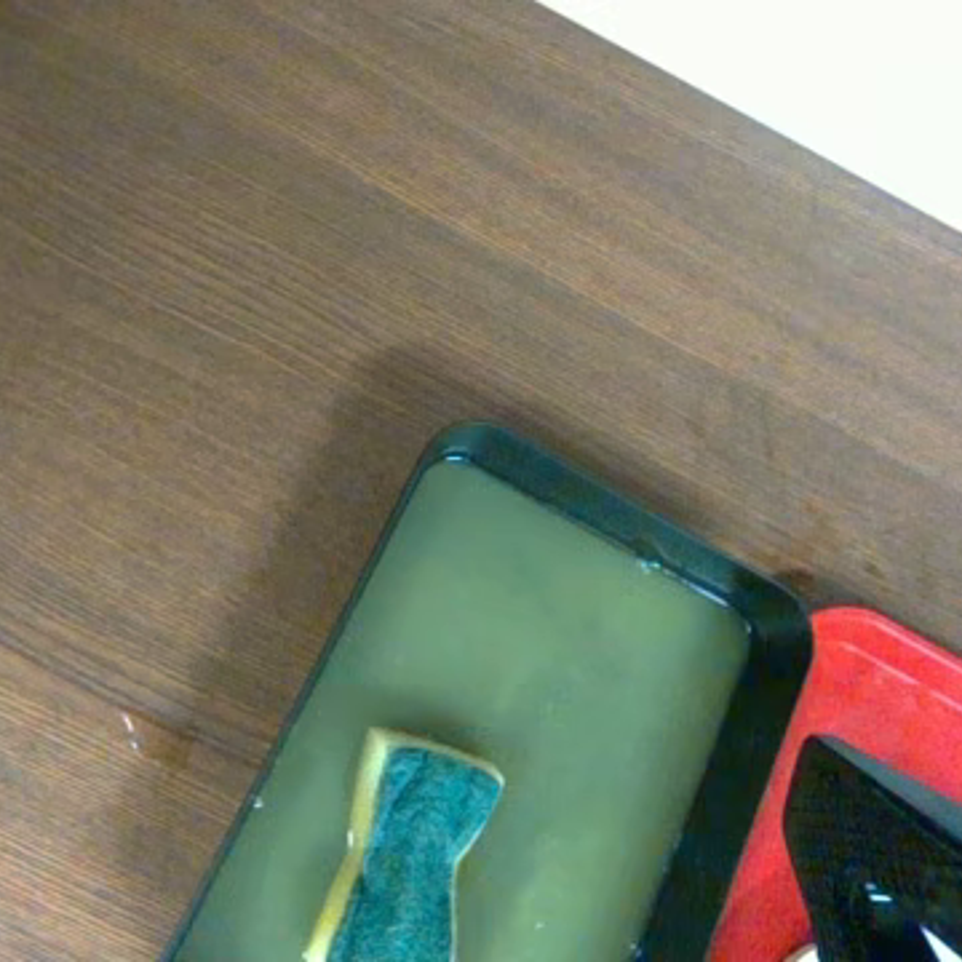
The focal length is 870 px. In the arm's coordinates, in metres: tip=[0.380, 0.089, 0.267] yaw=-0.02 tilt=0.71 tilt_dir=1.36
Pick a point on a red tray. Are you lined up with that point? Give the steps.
Red tray: at (893, 696)
Spot straight below the gripper: (254, 718)
Offset right in the picture: about 0.302 m
Offset up in the picture: about 0.011 m
Picture right, in the arm's axes = (cos(yaw), sin(yaw)) = (cos(-0.02), sin(-0.02)) = (1.000, -0.020)
Picture up, in the arm's axes = (-sin(yaw), cos(yaw)) = (0.020, 1.000)
Move = offset right * picture right + offset up * picture up = 0.302 * (1.000, -0.020) + 0.011 * (0.020, 1.000) = (0.302, 0.005) m
Goal = tip + move = (0.380, 0.089) + (0.302, 0.005) = (0.682, 0.094) m
Distance to move = sqrt(0.302^2 + 0.005^2) = 0.302 m
Lined up (within 0.02 m)? 0.302 >= 0.02, so no
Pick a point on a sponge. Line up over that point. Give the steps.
Sponge: at (426, 797)
Spot straight below the gripper: (254, 718)
Offset right in the picture: about 0.068 m
Offset up in the picture: about -0.029 m
Picture right, in the arm's axes = (cos(yaw), sin(yaw)) = (cos(-0.02), sin(-0.02)) = (1.000, -0.020)
Picture up, in the arm's axes = (-sin(yaw), cos(yaw)) = (0.020, 1.000)
Move = offset right * picture right + offset up * picture up = 0.068 * (1.000, -0.020) + (-0.029) * (0.020, 1.000) = (0.067, -0.030) m
Goal = tip + move = (0.380, 0.089) + (0.067, -0.030) = (0.447, 0.059) m
Distance to move = sqrt(0.067^2 + (-0.030)^2) = 0.073 m
Lined up before moving (within 0.02 m)? 0.073 >= 0.02, so no
